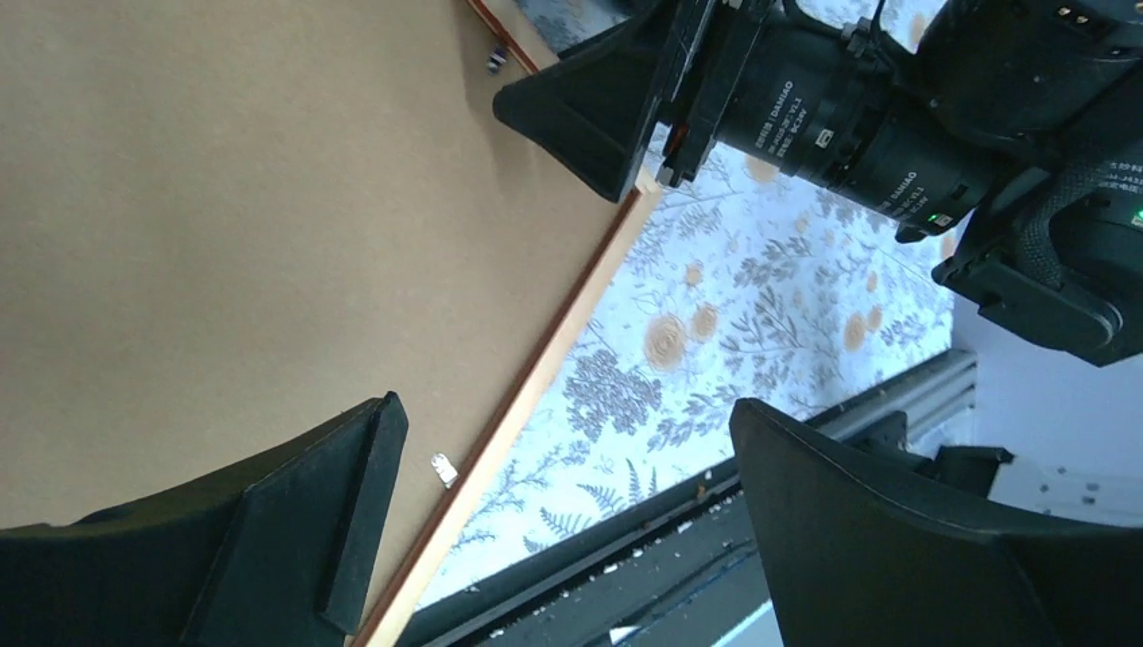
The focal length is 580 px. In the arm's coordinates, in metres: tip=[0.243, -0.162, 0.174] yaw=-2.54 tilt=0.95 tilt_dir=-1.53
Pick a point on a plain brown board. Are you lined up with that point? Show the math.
Plain brown board: at (295, 243)
Going straight down, the gripper lands at: (371, 338)
Gap right in the image: about -0.031 m
Gap up in the image: about 0.043 m
Image right, in the arm's axes = (cos(yaw), sin(yaw)) = (cos(-2.54), sin(-2.54)) = (-0.824, -0.566)
Image up, in the arm's axes = (-sin(yaw), cos(yaw)) = (0.566, -0.824)
Move = gap right * image right + gap up * image up = -0.031 * (-0.824, -0.566) + 0.043 * (0.566, -0.824) = (0.050, -0.018) m
New position = tip + move = (0.243, -0.162) + (0.050, -0.018) = (0.293, -0.180) m
Length of the move = sqrt(0.050^2 + (-0.018)^2) = 0.053 m
Lined up (within 0.02 m)? 0.053 >= 0.02, so no
